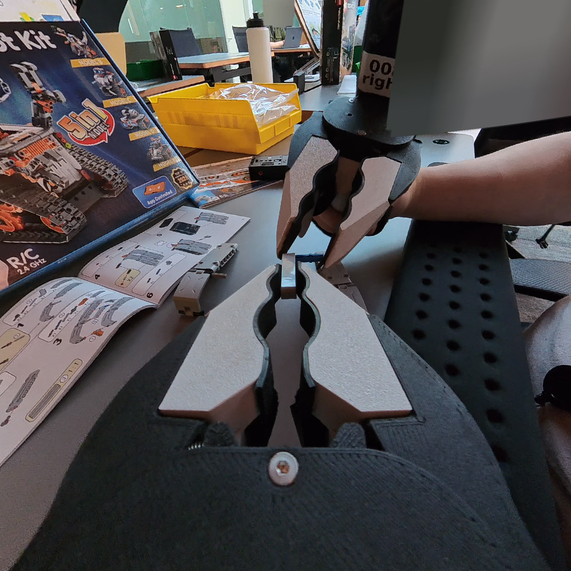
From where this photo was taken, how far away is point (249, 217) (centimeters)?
~37.7 cm.
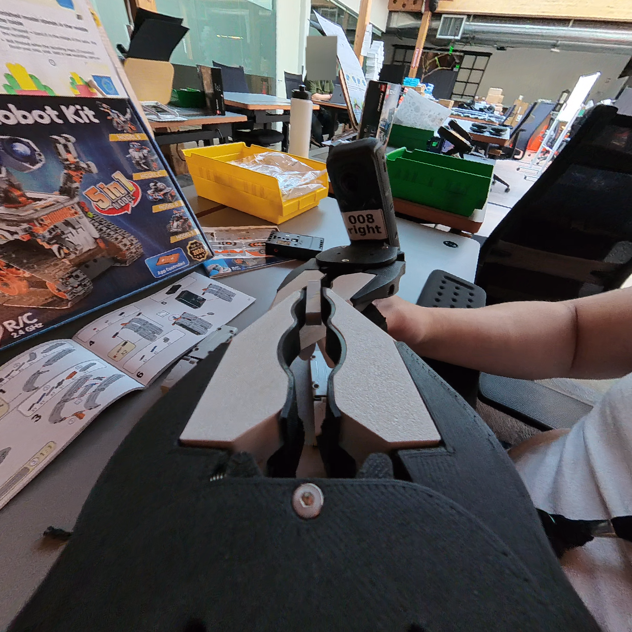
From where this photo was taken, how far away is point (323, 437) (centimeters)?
~24.7 cm.
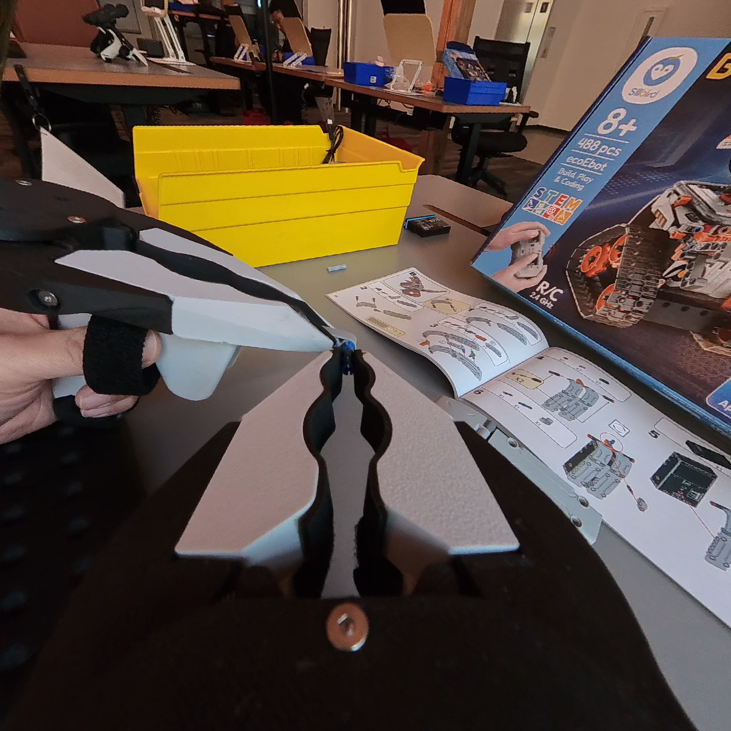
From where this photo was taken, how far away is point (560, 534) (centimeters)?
~6.7 cm.
